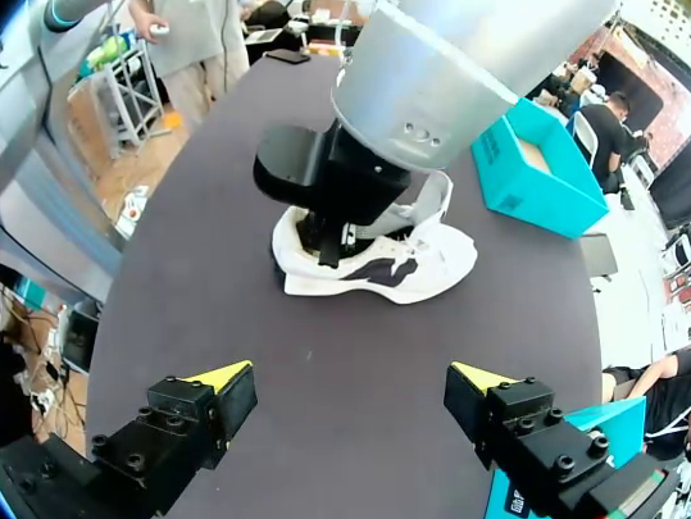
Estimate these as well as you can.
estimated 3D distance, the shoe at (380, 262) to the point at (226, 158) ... 369mm
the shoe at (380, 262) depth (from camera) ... 303mm
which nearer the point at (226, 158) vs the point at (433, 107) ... The point at (433, 107)
